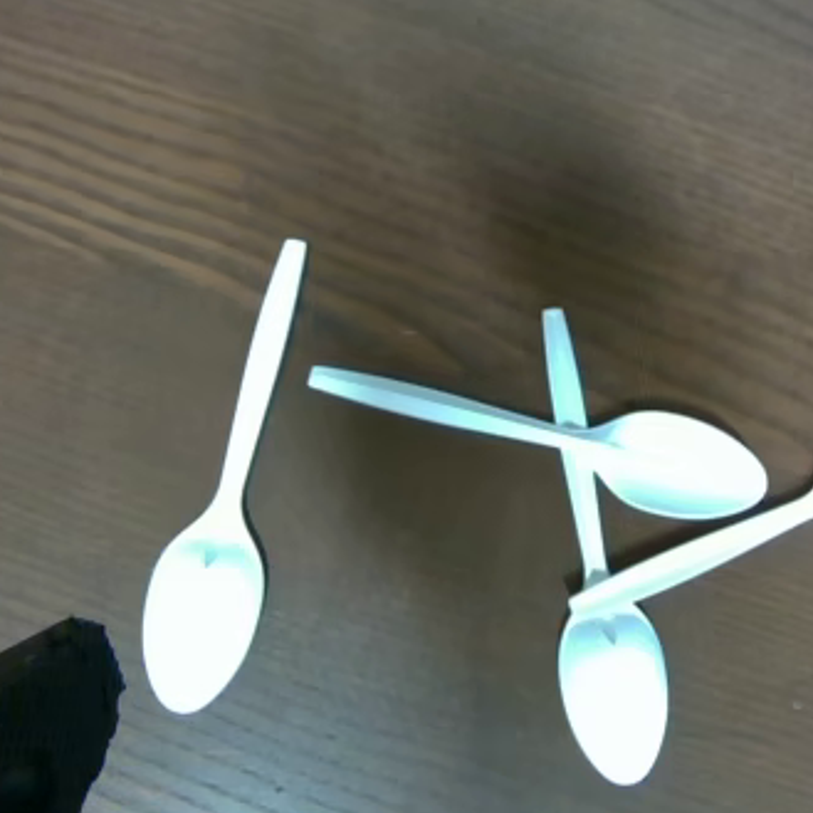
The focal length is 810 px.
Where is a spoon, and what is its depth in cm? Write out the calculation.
Position in the image: (206, 586)
Opposite edges: (176, 712), (294, 240)
Size in the image = sqrt((294 - 176)^2 + (712 - 240)^2) = 487 px
True size: about 17.1 cm
Distance from the camera = focal length * true size / size in the image = 810 * 17.1 / 487 = 28.4 cm
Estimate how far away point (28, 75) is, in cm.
31.8
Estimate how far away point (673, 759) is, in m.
0.273
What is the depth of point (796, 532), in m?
0.300
